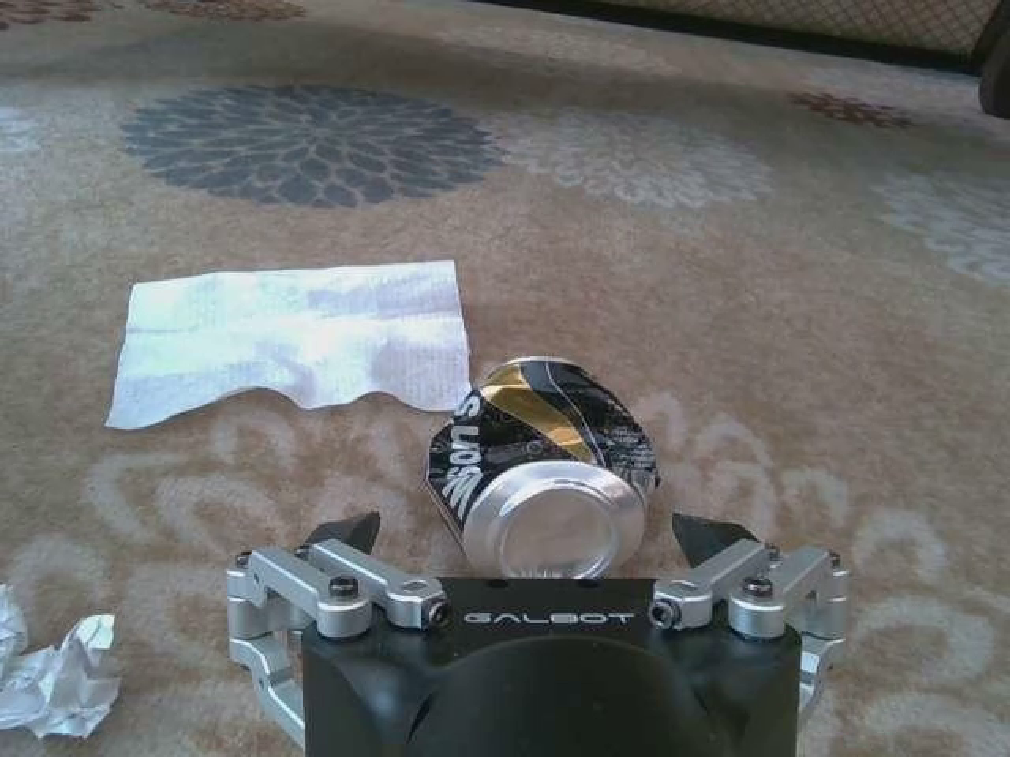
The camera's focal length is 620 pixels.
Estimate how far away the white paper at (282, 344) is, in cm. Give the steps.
Physical size ≈ 18.4 cm
Edge pixels: (119, 354), (466, 333)
Apparent size = sqrt((466 - 119)^2 + (354 - 333)^2) = 348 px
Distance from the camera = focal length * physical size / apparent size = 620 * 18.4 / 348 = 32.8 cm
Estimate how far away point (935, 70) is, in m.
1.495
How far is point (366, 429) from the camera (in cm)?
30.3
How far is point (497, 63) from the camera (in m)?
0.998
